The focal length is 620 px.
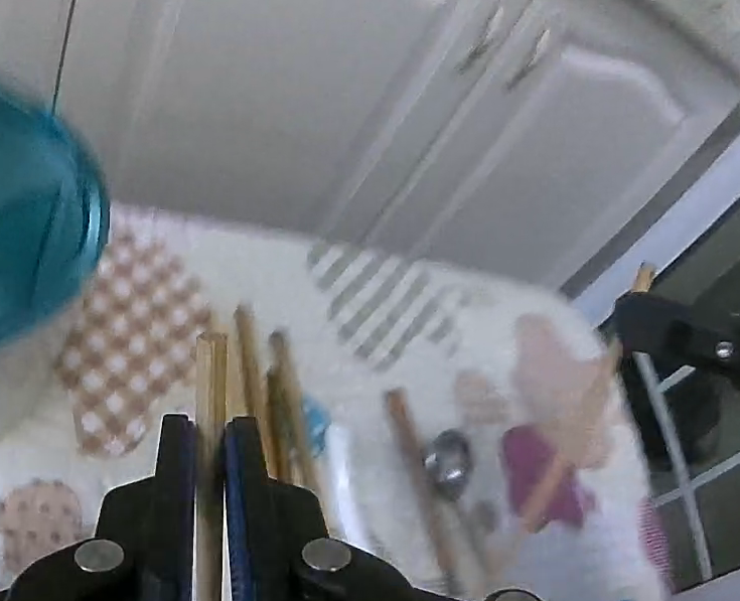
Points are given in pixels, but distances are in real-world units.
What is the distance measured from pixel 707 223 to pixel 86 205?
3.178 feet

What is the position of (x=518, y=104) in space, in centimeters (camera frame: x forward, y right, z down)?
(73.1, 19.3, -23.7)

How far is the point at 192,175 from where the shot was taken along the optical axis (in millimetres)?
716

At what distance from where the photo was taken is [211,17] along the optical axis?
0.54 metres

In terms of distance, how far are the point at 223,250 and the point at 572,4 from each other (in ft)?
1.66

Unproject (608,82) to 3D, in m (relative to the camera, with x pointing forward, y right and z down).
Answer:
(0.727, 0.322, -0.270)

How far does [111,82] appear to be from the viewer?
22.62 inches

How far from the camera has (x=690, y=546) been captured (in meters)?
0.87

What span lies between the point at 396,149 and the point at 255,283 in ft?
1.42

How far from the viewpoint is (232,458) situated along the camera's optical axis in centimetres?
10.5

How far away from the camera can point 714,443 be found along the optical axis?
87.4cm

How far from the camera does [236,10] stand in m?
0.54

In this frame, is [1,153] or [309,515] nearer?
[309,515]

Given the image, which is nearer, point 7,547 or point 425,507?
point 7,547

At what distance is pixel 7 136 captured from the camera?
0.695 feet

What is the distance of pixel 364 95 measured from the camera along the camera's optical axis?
672 millimetres

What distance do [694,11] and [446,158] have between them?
0.39 metres

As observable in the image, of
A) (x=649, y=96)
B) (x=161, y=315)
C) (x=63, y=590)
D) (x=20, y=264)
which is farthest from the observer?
(x=649, y=96)

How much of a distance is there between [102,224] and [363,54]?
1.611 ft

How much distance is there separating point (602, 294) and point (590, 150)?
0.34 m

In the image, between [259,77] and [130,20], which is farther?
[259,77]

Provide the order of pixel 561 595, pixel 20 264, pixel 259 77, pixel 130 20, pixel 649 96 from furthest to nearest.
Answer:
1. pixel 649 96
2. pixel 259 77
3. pixel 130 20
4. pixel 561 595
5. pixel 20 264

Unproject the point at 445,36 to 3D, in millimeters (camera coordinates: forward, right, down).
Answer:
(626, 93, -279)
